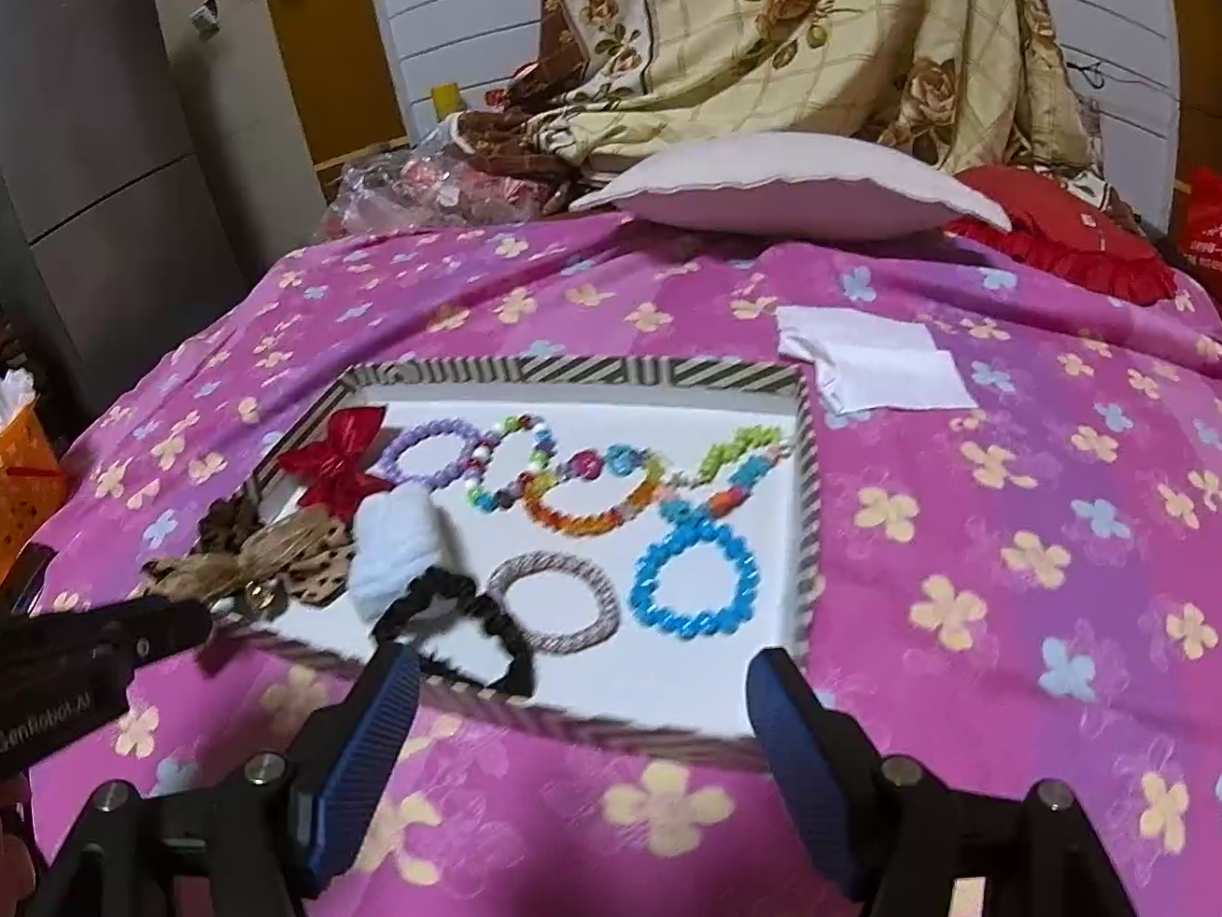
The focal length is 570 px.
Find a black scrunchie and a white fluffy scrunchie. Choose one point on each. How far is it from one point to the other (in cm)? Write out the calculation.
Black scrunchie: pixel (440, 584), depth ~ 24.5 cm
White fluffy scrunchie: pixel (398, 533), depth ~ 25.4 cm
Offset in the image plane ~ 3.1 cm
Depth offset = 25.4 - 24.5 = 0.9 cm
Total distance = sqrt(offset in the image plane**2 + depth offset**2) = sqrt(3.1**2 + 0.9**2) = 3.2 cm
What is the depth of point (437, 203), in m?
0.915
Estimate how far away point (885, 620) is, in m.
0.227
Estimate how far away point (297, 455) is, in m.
0.358
